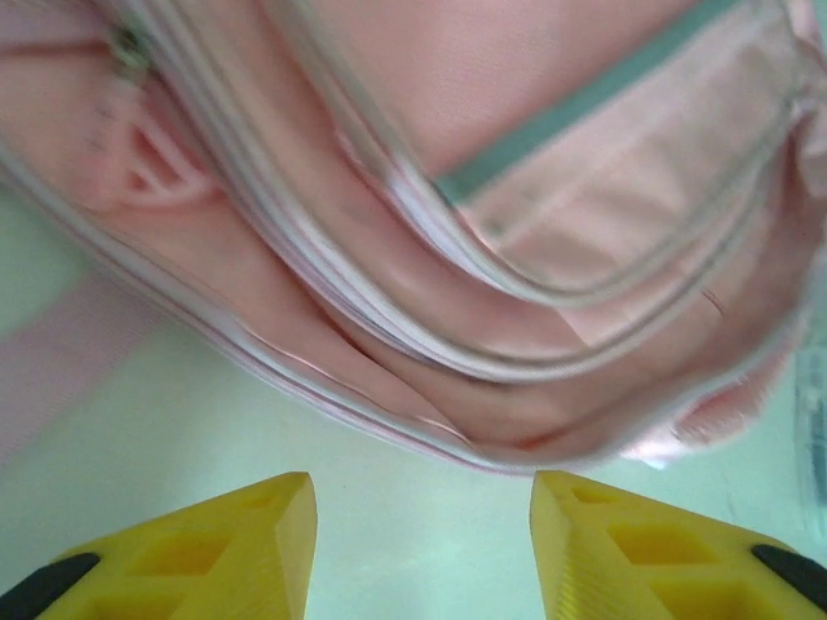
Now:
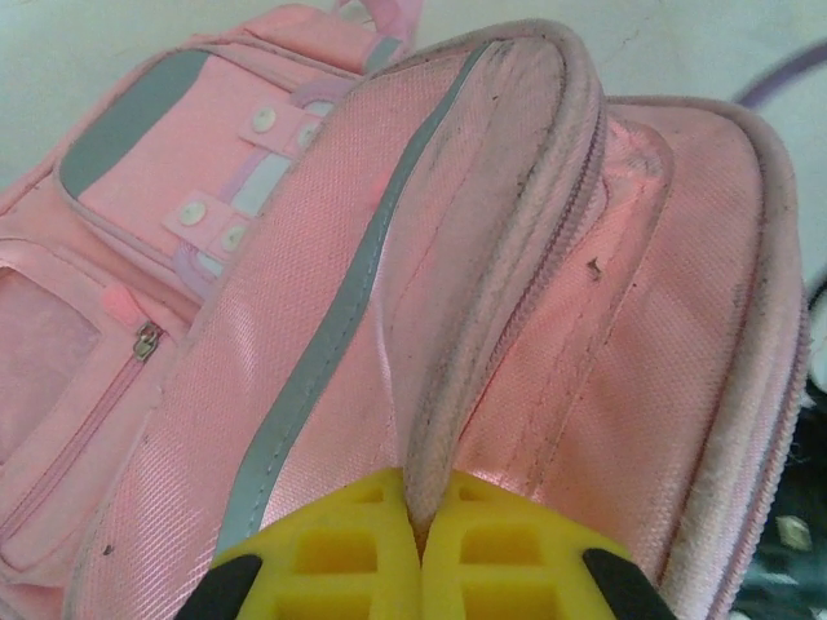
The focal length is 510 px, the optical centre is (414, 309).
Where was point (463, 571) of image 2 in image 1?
on the gripper
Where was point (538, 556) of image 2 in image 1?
on the gripper
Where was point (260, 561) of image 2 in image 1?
on the gripper
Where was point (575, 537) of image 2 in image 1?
on the gripper
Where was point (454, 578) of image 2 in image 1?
on the gripper
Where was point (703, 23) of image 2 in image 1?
out of view
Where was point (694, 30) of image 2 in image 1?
out of view
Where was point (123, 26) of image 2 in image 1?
out of view
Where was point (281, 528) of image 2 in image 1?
on the gripper
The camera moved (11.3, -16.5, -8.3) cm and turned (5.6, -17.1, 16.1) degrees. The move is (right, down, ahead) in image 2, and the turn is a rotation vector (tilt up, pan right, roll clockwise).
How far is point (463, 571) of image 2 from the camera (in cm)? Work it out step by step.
Same point in image 1: it moves with the camera, so can't triangulate
Depth by eye ≈ 6.0 cm
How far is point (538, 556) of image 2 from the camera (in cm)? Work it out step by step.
Same point in image 1: it moves with the camera, so can't triangulate
Depth by eye ≈ 6.6 cm
